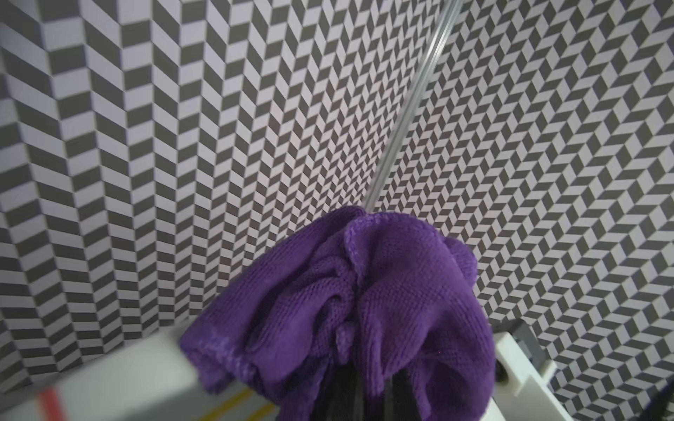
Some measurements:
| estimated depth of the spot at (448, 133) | 613 millimetres |
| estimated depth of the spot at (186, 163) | 342 millimetres |
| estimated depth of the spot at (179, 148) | 325 millimetres |
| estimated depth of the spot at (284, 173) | 483 millimetres |
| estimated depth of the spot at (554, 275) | 534 millimetres |
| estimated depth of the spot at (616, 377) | 501 millimetres |
